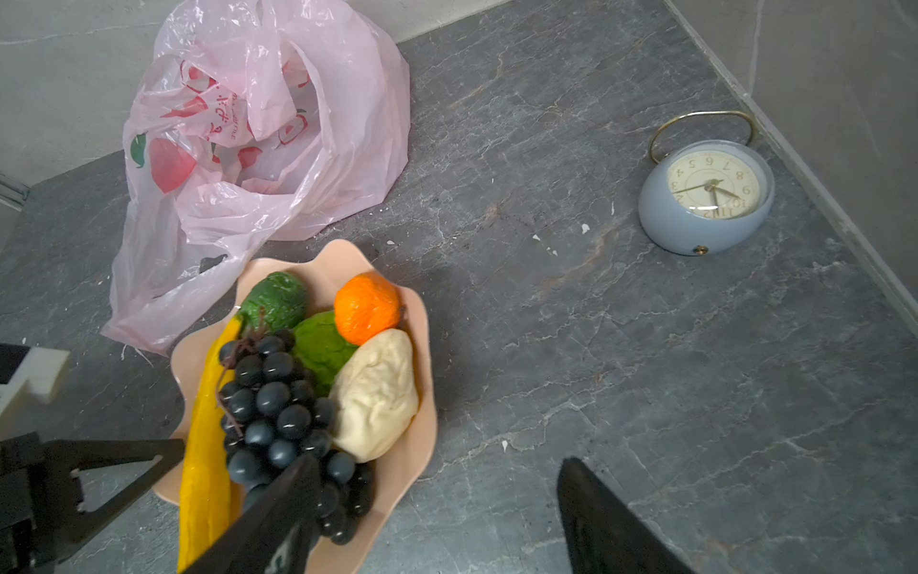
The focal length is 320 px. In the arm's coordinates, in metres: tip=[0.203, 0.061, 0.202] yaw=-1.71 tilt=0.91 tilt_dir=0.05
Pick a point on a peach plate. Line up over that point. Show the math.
Peach plate: at (407, 472)
Going straight down, the gripper lands at: (492, 450)
Gap right in the image ≈ -0.056 m
Gap up in the image ≈ -0.012 m
Image right, in the arm's axes = (cos(yaw), sin(yaw)) = (cos(-1.71), sin(-1.71)) = (-0.139, -0.990)
Image up, in the arm's axes = (-sin(yaw), cos(yaw)) = (0.990, -0.139)
Move = gap right × image right + gap up × image up = -0.056 × (-0.139, -0.990) + (-0.012) × (0.990, -0.139) = (-0.004, 0.057) m
Target = tip + move = (0.203, 0.061) + (-0.004, 0.057) = (0.199, 0.118) m
Length of the move = √((-0.004)² + 0.057²) = 0.057 m
Lined up already (within 0.02 m)? 0.057 ≥ 0.02, so no
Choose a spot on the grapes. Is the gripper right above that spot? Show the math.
Grapes: at (273, 407)
Going straight down, the gripper lands at: (492, 450)
Gap right in the image ≈ -0.136 m
Gap up in the image ≈ 0.026 m
Image right, in the arm's axes = (cos(yaw), sin(yaw)) = (cos(-1.71), sin(-1.71)) = (-0.139, -0.990)
Image up, in the arm's axes = (-sin(yaw), cos(yaw)) = (0.990, -0.139)
Move = gap right × image right + gap up × image up = -0.136 × (-0.139, -0.990) + 0.026 × (0.990, -0.139) = (0.045, 0.131) m
Target = tip + move = (0.203, 0.061) + (0.045, 0.131) = (0.248, 0.192) m
Length of the move = √(0.045² + 0.131²) = 0.139 m
Lined up (within 0.02 m)? 0.139 ≥ 0.02, so no
